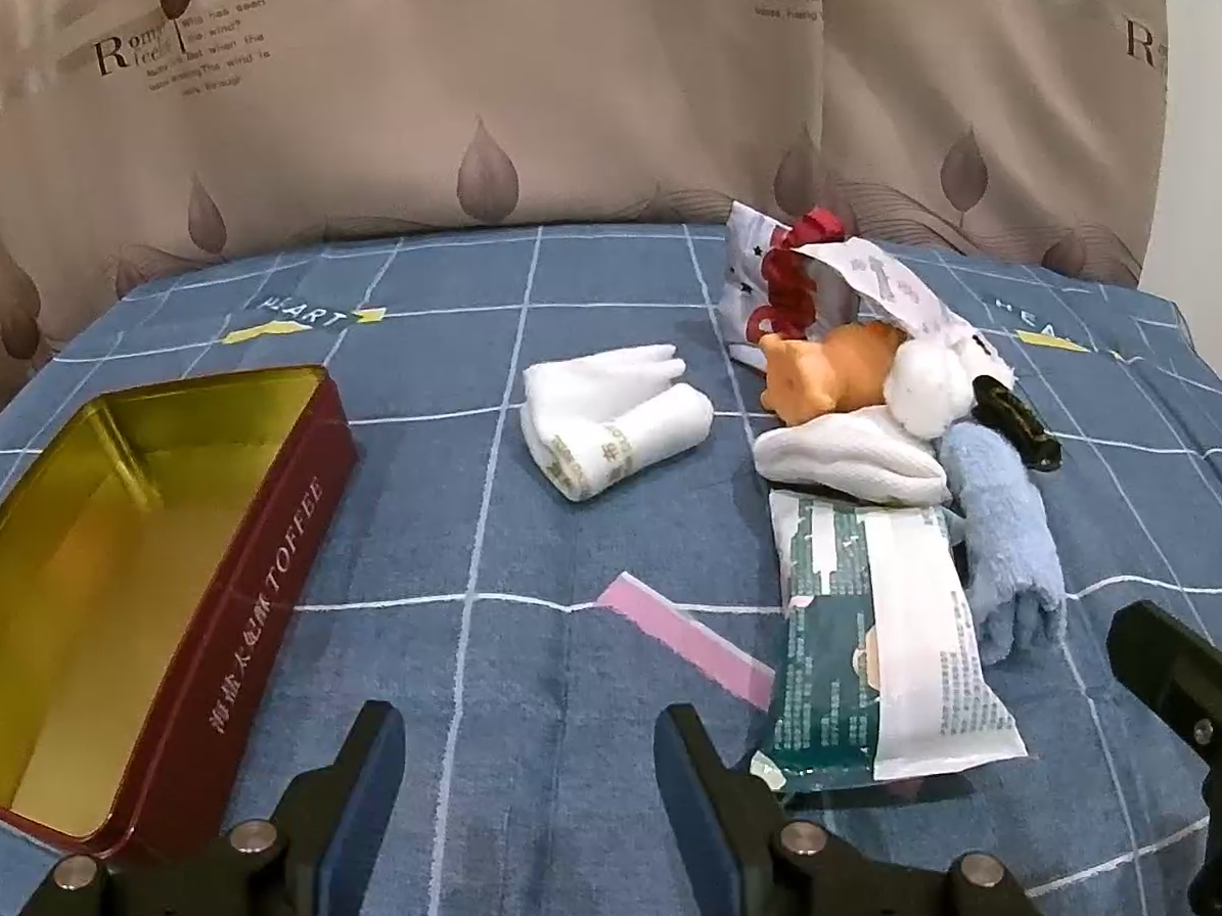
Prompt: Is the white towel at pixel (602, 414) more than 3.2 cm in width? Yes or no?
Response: yes

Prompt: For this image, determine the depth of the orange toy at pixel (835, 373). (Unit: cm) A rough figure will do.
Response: 27 cm

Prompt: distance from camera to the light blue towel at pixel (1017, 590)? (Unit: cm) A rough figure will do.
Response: 16 cm

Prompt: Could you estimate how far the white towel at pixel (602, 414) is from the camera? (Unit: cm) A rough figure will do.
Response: 27 cm

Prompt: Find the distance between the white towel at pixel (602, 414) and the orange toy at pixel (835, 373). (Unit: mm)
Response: 118 mm

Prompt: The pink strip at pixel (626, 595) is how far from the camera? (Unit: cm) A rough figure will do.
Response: 23 cm

